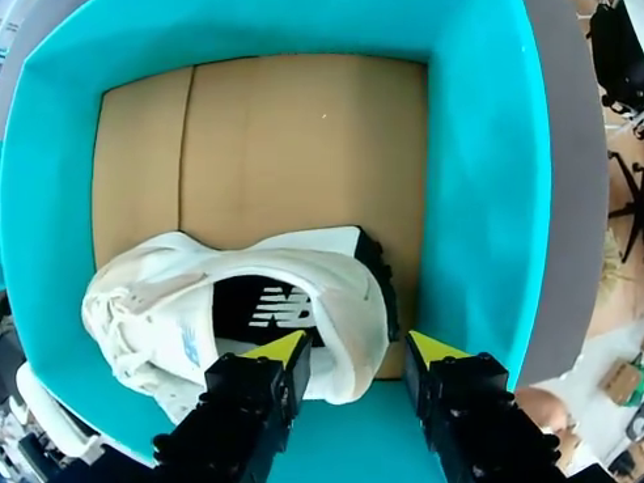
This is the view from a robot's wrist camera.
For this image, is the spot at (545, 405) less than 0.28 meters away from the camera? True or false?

false

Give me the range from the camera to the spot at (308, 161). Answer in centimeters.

about 20.8 centimeters

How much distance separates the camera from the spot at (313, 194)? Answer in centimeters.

about 21.1 centimeters

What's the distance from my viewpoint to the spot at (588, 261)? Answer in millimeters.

about 197 millimeters

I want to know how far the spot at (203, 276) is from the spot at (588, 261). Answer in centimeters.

about 35.4 centimeters

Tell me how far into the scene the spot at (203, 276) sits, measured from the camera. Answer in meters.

about 0.131 meters

